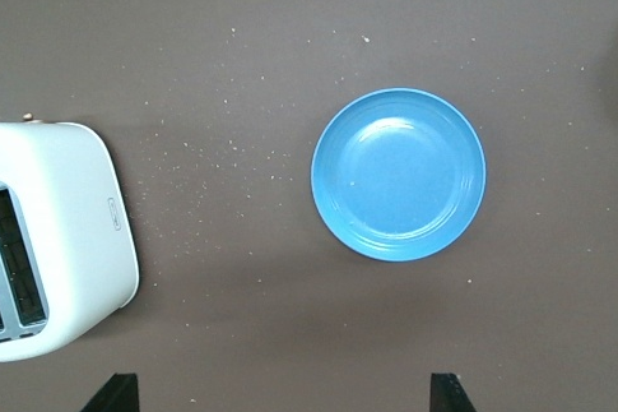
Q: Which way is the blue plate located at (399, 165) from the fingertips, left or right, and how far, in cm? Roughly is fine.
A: Right by 10 centimetres
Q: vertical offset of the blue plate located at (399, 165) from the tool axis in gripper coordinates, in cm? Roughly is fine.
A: Up by 6 centimetres
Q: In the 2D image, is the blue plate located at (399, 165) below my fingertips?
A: No
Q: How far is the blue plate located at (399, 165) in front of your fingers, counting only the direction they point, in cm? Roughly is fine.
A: 42 centimetres
